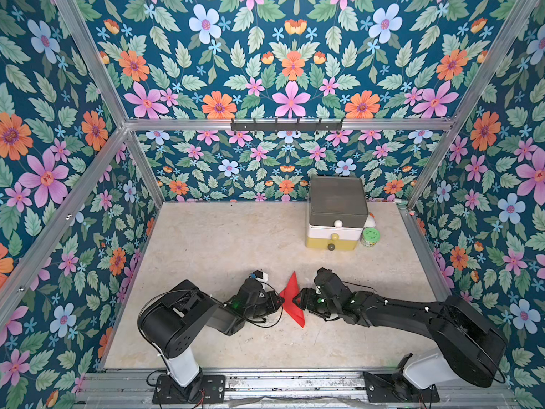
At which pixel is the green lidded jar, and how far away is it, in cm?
(370, 236), 104.5 cm
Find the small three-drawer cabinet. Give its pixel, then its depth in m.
(337, 210), 0.918 m
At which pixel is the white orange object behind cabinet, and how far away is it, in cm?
(371, 221), 109.5 cm
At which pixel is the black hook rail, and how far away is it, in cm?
(254, 126), 94.6 cm
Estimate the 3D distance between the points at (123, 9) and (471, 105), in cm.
109.9
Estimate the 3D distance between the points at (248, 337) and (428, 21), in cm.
106.9
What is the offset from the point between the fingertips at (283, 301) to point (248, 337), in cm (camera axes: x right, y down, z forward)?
-11.8, 9.7, -7.3
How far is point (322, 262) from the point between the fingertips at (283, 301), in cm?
22.7
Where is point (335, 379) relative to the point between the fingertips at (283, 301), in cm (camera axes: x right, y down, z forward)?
14.7, 19.0, -14.9
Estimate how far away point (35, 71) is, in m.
0.623
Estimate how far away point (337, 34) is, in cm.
74.7
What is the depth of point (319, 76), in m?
0.834
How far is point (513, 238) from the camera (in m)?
0.746
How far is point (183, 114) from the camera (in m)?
0.929
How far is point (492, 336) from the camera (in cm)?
45.9
